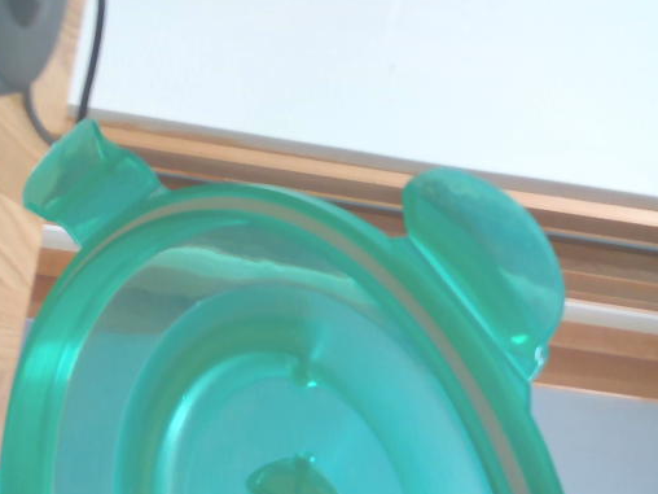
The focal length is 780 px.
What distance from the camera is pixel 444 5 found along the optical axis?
59.7cm

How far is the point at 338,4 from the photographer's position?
23.41 inches

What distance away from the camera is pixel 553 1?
1.955ft

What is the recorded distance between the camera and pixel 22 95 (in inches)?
17.43

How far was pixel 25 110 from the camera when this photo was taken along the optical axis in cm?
45.4

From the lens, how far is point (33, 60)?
1.374 ft

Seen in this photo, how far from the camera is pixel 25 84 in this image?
41.9 cm

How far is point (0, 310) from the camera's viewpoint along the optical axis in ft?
1.544
